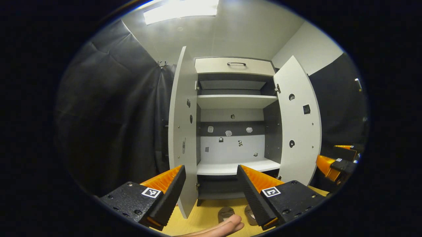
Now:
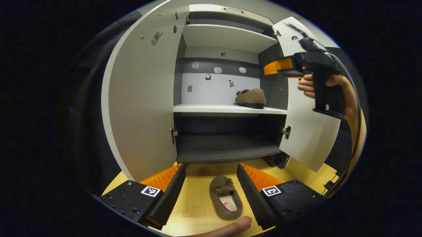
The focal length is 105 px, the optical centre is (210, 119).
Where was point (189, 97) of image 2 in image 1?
[207, 156]
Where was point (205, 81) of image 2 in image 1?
[219, 143]
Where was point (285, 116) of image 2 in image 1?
[278, 170]
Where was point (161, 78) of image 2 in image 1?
[190, 163]
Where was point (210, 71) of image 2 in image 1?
[223, 134]
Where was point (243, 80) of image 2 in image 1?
[250, 138]
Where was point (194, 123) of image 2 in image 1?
hidden
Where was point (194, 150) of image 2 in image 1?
[210, 194]
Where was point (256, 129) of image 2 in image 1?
hidden
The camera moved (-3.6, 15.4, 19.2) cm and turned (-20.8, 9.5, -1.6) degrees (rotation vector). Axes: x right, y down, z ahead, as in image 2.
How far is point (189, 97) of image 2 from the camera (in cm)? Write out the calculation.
In image 1: (207, 156)
Lens distortion: too large to triangulate
Depth ≈ 56.3 cm
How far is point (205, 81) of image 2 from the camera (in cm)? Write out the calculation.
In image 1: (219, 143)
Lens distortion: too large to triangulate
Depth ≈ 54.9 cm
